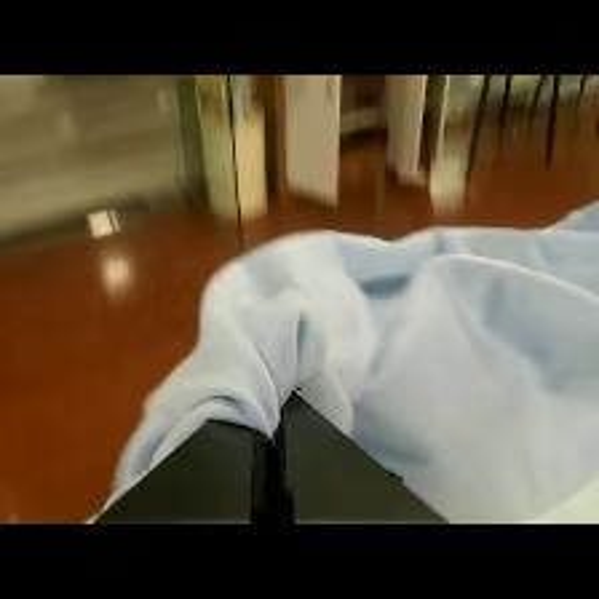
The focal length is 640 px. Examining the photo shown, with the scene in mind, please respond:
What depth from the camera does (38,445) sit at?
1.711 meters

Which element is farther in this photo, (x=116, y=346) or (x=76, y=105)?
(x=76, y=105)

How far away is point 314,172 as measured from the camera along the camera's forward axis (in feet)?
9.272

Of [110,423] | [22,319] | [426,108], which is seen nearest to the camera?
[110,423]

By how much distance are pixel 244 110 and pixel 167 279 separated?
786mm

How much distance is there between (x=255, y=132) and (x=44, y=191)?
35.16 inches

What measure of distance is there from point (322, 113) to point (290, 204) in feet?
1.572

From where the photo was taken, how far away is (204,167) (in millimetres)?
2863

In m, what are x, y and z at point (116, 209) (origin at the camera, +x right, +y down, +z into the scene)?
(-0.704, -0.434, 2.783)

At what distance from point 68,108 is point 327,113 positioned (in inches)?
40.13

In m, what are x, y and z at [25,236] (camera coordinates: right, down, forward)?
(-1.024, -0.297, 2.593)

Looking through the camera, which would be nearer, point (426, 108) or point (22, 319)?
point (22, 319)

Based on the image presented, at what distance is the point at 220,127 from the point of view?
8.669 feet

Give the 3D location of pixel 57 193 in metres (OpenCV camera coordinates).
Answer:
(-0.896, -0.471, 2.598)

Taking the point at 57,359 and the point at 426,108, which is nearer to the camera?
the point at 57,359

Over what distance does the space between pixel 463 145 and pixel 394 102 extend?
73.2 centimetres

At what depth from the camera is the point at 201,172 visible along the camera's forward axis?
115.27 inches

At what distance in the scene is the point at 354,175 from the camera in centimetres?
318.7

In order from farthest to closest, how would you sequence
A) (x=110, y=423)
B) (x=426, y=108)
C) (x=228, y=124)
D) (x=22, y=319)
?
(x=426, y=108), (x=228, y=124), (x=22, y=319), (x=110, y=423)

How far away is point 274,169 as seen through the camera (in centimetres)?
290.5

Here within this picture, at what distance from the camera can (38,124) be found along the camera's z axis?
2431 mm

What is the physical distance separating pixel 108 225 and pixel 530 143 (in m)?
2.423

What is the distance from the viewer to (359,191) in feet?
10.036
